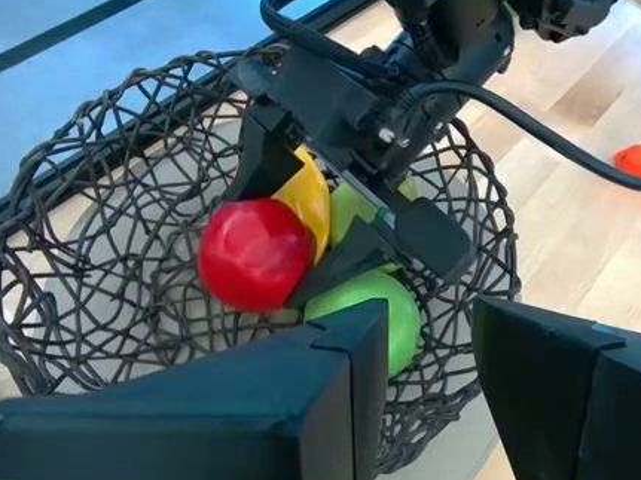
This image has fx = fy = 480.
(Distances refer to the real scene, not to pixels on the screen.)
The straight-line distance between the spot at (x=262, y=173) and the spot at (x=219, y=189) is 14.4 cm.
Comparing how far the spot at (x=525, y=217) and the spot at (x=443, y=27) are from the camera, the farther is the spot at (x=525, y=217).
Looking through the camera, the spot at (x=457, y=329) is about 35.6 cm away.
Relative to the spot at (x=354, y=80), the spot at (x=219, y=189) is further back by 20.6 cm.
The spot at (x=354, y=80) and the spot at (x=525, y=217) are 28.5 cm apart.
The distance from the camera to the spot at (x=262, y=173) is 30.4 cm.
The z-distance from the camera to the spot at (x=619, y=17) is 61.0 cm.
